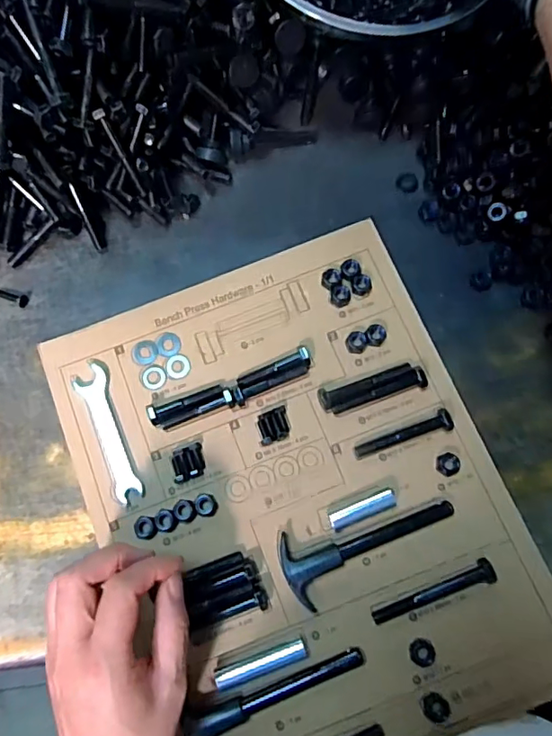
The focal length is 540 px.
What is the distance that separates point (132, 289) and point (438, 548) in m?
0.320

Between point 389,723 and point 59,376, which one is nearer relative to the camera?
point 389,723

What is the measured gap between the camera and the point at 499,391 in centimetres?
43.3

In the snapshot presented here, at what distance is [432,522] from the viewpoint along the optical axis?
39.2cm

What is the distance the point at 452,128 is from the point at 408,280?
128 millimetres

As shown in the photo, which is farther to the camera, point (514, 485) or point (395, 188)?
point (395, 188)

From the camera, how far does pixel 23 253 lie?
461 mm

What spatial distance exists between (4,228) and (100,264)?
8.5 centimetres

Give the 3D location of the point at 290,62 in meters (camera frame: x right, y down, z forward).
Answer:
(0.012, -0.264, 0.473)

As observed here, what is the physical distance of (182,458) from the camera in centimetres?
41.2

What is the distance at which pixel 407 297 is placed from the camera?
1.476 ft

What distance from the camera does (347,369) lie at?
0.435 metres

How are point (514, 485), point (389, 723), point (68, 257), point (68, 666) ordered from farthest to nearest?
point (68, 257)
point (514, 485)
point (389, 723)
point (68, 666)

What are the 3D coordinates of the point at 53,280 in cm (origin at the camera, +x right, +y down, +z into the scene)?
(-19.3, -7.6, 46.1)

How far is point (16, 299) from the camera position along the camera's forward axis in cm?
46.0

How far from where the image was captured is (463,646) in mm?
382

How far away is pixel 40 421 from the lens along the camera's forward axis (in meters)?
0.431

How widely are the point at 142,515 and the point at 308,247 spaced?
256 millimetres

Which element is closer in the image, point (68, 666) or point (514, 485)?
point (68, 666)

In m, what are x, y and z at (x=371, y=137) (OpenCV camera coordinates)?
(0.085, -0.206, 0.490)

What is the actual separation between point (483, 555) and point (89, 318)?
363 mm

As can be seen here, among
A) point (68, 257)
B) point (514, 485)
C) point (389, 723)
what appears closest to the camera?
point (389, 723)

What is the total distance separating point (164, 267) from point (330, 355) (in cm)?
16.0
